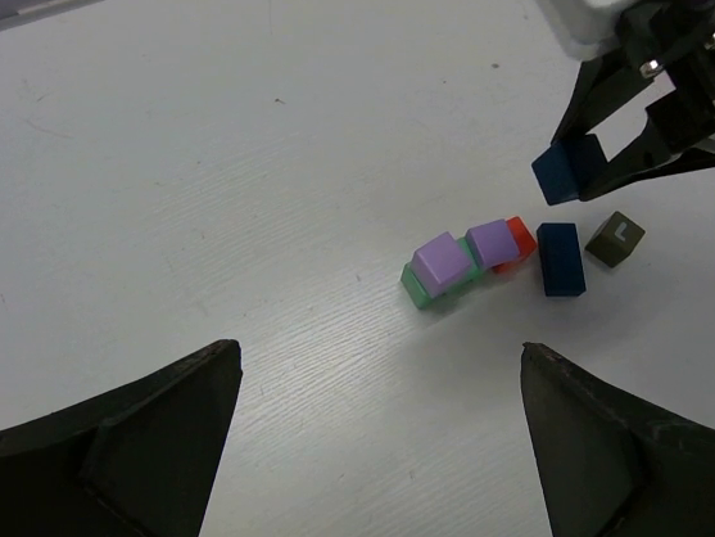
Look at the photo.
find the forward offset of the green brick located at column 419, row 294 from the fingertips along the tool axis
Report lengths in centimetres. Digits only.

15.6

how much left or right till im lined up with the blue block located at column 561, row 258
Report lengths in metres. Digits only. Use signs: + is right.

0.137

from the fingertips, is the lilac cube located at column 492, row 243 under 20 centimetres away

no

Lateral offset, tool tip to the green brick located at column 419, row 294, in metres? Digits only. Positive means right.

0.021

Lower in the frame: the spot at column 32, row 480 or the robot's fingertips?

the spot at column 32, row 480

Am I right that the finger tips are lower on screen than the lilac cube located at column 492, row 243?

yes

